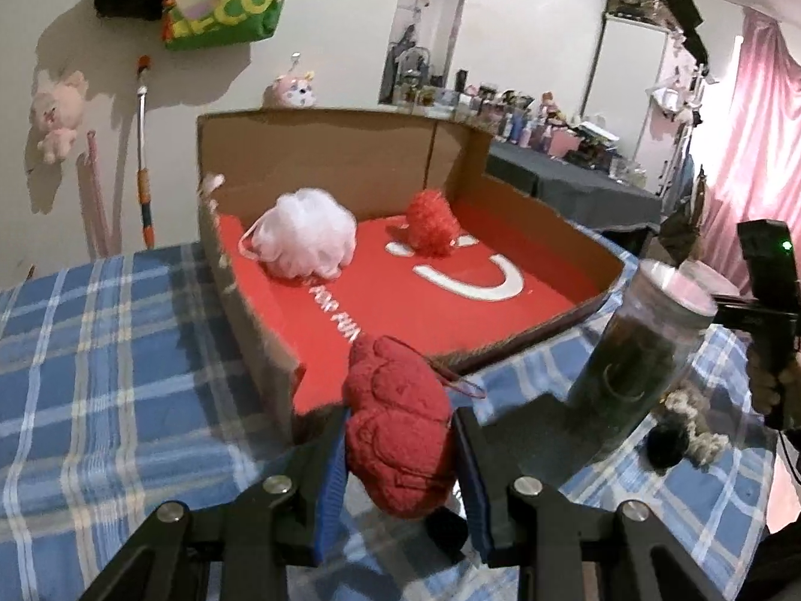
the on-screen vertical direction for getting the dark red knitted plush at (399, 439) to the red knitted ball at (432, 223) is up
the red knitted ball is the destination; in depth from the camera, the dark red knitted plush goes farther
